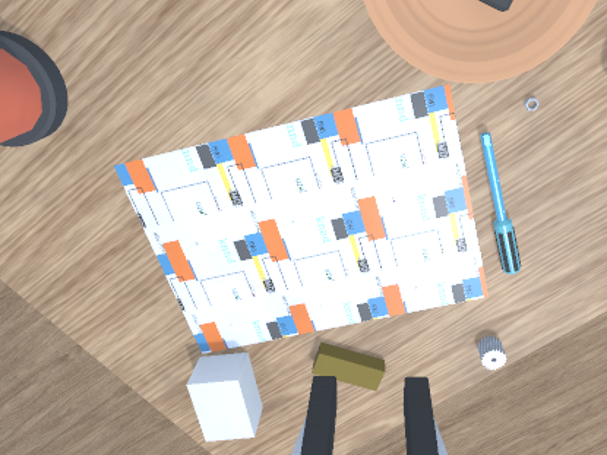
Q1. Left or right: which way must the jaws travel to line up with the screwdriver? Answer in a sentence.
A1. From the hand's current position, the screwdriver is to the right.

Q2. What lateral offset separates the sheet of paper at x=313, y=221 from the gripper's fingertips in inches? Answer in a sentence.
A2. The horizontal offset in the image from the tool tip to the sheet of paper is 2.1 inches to the left.

Q3. Where is the gear left-right relative to the gripper fingers, and how far in inches? Answer in a sentence.
A3. The lateral move that lines the hand up with the gear is 4.6 inches to the right.

Q4. Left or right of the gripper: the block at x=348, y=366? Answer in a sentence.
A4. To bring the tool in line with the block at x=348, y=366, nudge it left.

Q5. Say whether the arm needs to shift left or right to align with the point at x=244, y=199. Tell me briefly.
A5. The point at x=244, y=199 is positioned to the gripper's left.

